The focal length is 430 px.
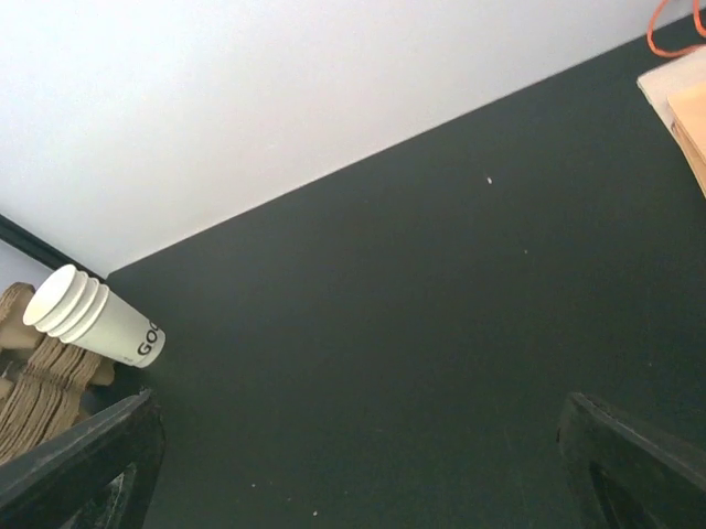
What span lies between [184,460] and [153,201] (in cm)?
45.1

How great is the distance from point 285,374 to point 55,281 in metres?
0.332

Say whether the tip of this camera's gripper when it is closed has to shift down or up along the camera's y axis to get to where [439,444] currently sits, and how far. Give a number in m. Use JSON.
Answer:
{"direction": "down", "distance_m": 0.106}

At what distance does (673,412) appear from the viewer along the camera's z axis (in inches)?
10.57

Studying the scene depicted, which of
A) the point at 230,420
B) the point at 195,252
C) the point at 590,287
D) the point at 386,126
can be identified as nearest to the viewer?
the point at 590,287

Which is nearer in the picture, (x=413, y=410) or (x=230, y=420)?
(x=413, y=410)

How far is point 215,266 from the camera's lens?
2.244 ft

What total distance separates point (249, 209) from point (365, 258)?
30.8 cm

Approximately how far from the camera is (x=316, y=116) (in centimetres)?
58.8

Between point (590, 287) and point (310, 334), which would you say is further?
point (310, 334)

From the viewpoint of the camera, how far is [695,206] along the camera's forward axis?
335 millimetres

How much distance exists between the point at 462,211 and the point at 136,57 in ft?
1.483

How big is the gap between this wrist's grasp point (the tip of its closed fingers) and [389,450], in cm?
28.6

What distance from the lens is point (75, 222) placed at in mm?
804

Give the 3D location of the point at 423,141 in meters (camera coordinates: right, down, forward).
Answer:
(0.100, -0.167, 0.579)

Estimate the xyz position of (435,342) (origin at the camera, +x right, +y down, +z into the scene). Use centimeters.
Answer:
(7.8, 6.9, 39.0)

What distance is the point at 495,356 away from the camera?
0.352 metres

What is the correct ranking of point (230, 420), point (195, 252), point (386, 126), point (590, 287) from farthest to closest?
point (195, 252), point (386, 126), point (230, 420), point (590, 287)

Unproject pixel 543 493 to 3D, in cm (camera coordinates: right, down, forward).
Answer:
(12.8, 14.9, 28.0)

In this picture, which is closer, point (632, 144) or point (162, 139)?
point (632, 144)

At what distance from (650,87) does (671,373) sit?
0.977 ft

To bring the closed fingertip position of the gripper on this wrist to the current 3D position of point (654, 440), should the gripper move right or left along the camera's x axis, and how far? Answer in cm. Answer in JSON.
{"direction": "right", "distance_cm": 4.8}

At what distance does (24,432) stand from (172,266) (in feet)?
1.082

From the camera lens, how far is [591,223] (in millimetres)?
375

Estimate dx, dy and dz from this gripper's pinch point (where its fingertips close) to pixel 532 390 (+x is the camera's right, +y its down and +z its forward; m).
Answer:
(0.135, 0.060, 0.226)

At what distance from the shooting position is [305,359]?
0.463 meters

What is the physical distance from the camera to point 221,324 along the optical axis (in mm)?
583
